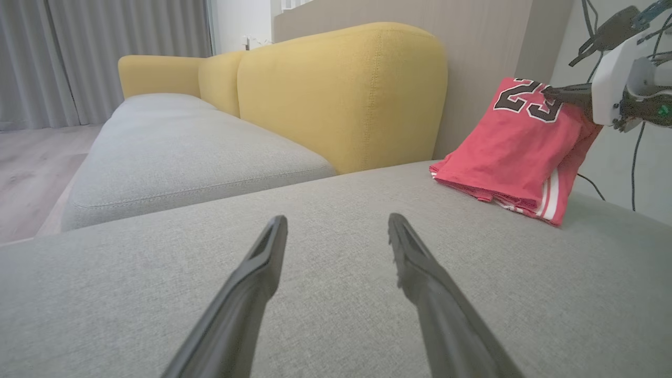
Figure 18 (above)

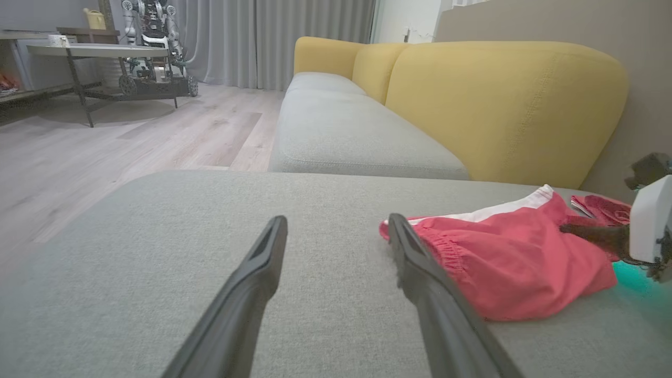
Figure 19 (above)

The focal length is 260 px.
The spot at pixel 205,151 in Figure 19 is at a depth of 1489 mm.
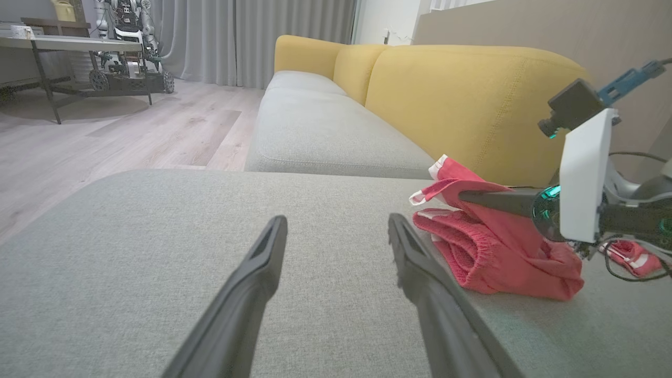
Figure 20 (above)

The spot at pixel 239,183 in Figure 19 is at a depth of 420 mm.
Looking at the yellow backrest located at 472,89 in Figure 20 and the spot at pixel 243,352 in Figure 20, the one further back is the yellow backrest located at 472,89 in Figure 20.
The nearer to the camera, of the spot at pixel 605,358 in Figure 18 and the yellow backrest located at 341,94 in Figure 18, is the spot at pixel 605,358 in Figure 18.
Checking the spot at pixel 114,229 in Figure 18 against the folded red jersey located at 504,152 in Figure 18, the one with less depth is the spot at pixel 114,229 in Figure 18.
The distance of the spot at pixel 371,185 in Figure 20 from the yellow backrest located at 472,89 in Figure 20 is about 502 mm.
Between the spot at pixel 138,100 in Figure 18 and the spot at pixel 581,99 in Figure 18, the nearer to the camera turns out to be the spot at pixel 581,99 in Figure 18.
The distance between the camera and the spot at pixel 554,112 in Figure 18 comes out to 334 mm.
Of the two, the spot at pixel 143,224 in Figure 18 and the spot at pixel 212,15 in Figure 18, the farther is the spot at pixel 212,15 in Figure 18.
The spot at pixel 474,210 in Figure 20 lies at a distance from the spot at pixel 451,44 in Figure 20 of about 1461 mm.
